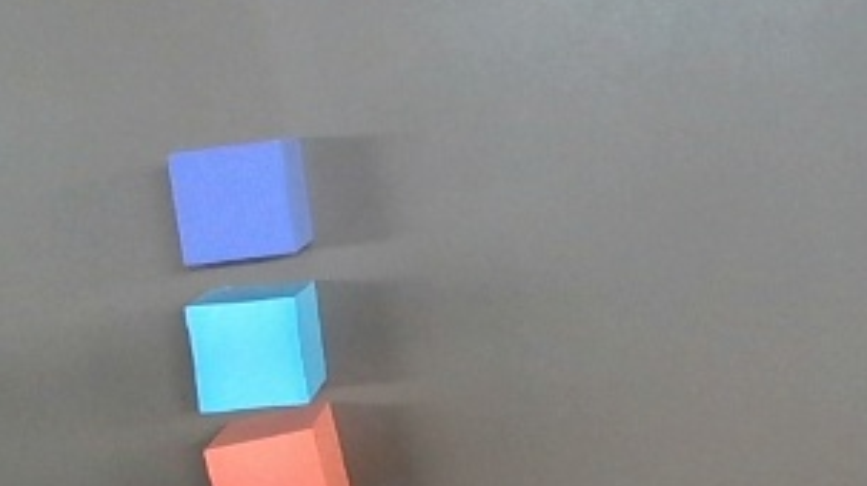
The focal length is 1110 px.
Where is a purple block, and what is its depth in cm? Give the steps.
Position in the image: (238, 201)
Edge pixels: (176, 211), (306, 195)
Apparent size = √((306 - 176)² + (211 - 195)²) = 131 px
Actual size ≈ 6.9 cm
Depth = focal length · actual size / apparent size = 1110 · 6.9 / 131 = 58.5 cm
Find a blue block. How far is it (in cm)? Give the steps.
Position in the image: (258, 347)
Edge pixels: (192, 360), (322, 343)
Apparent size = √((322 - 192)² + (360 - 343)²) = 131 px
Actual size ≈ 7.1 cm
Depth = focal length · actual size / apparent size = 1110 · 7.1 / 131 = 60.2 cm
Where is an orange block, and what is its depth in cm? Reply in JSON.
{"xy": [276, 478], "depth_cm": 60.6}
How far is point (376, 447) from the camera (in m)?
0.668
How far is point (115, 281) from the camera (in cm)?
65.2
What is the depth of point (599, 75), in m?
0.631
